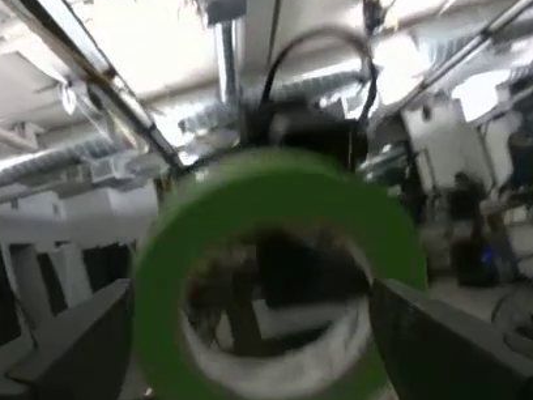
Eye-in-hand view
gripper translation to the green tape roll at <273, 187>: 1.0 centimeters right / 1.5 centimeters up / 4.7 centimeters forward
